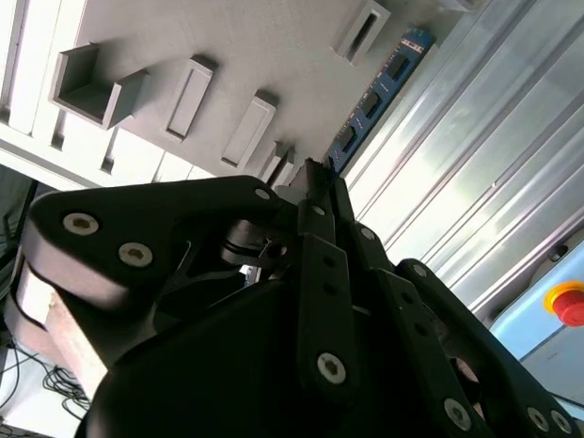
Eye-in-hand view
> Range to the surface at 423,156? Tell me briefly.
The surface at 423,156 lies at roughly 28.5 centimetres from the camera.
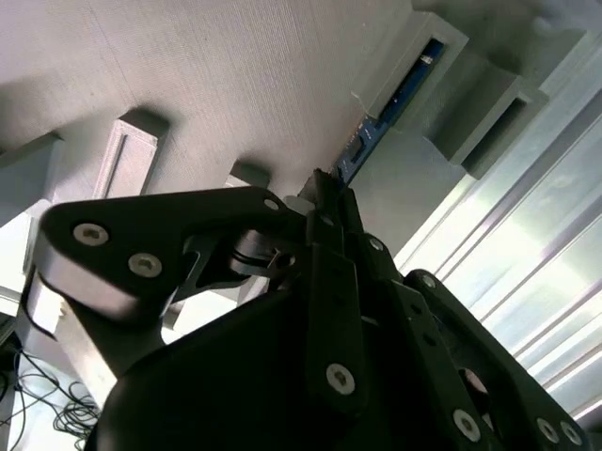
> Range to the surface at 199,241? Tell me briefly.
The surface at 199,241 lies at roughly 9.3 centimetres from the camera.
